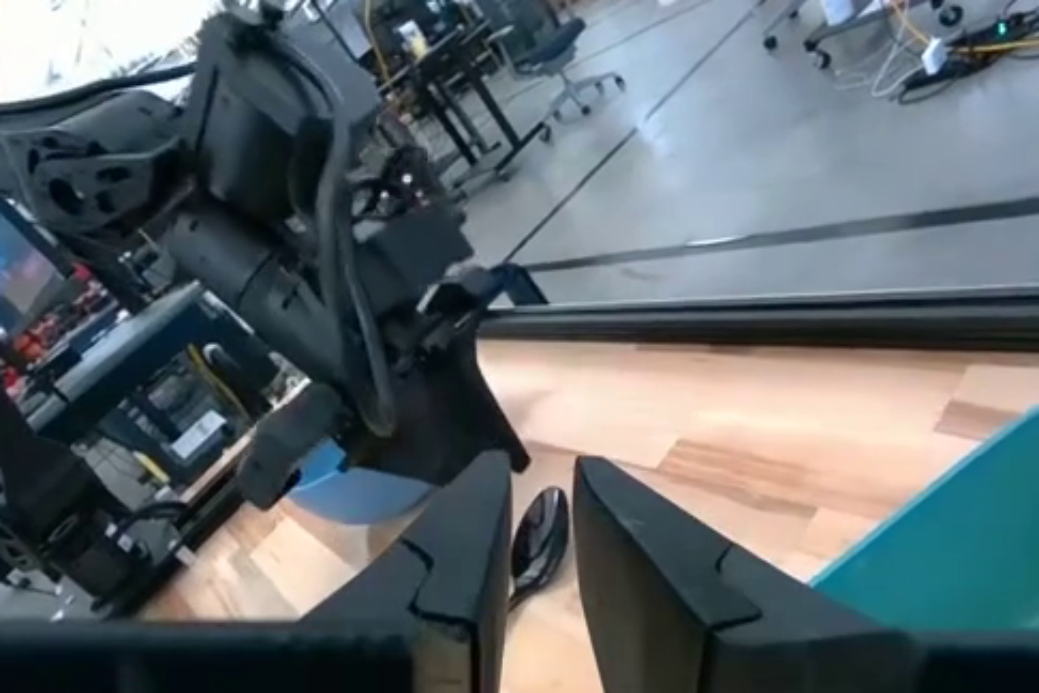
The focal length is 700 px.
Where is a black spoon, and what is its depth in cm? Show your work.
Pixel: (544, 529)
Opposite edges: (522, 599), (559, 489)
Span in the image = √((559 − 522)² + (599 − 489)²) = 116 px
Physical span ≈ 5.7 cm
Distance from the camera = focal length × physical span / span in the image = 700 × 5.7 / 116 = 34.4 cm
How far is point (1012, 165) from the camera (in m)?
1.831
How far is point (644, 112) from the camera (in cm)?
412.4
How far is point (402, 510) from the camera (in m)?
0.457
